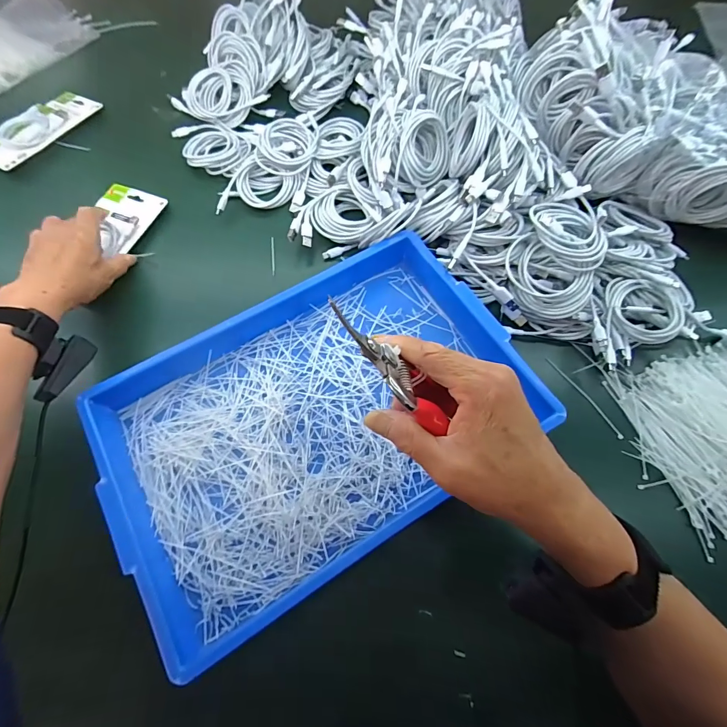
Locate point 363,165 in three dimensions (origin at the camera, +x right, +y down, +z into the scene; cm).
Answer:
(0.0, -26.9, 52.7)

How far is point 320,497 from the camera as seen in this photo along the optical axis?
388 millimetres

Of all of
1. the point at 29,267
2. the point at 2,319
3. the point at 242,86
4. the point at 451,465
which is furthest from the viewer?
the point at 242,86

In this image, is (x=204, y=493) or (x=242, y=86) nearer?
(x=204, y=493)

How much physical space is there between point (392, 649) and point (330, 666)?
6.7cm

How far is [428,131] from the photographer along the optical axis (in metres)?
0.52

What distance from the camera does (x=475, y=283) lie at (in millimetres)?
476

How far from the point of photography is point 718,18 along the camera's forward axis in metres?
0.65

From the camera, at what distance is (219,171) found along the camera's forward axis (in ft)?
1.87

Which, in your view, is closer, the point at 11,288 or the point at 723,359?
the point at 11,288

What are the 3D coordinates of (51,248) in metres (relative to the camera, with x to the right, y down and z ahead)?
(-0.342, -0.127, 0.427)

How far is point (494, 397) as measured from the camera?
0.771 feet

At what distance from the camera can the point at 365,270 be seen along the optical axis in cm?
51.0

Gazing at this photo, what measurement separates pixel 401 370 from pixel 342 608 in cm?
31.4

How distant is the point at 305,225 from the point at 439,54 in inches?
11.34

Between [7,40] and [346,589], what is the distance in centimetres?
98.8

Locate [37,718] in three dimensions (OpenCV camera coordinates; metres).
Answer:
(-0.306, 0.333, 0.365)

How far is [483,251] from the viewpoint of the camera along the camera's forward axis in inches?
18.93

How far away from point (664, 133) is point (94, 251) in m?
0.66

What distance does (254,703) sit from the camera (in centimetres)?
38.2

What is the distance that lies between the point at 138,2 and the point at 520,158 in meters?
0.80

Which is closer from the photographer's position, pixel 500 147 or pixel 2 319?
pixel 2 319

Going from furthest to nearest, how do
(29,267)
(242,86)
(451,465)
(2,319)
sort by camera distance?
1. (242,86)
2. (29,267)
3. (2,319)
4. (451,465)
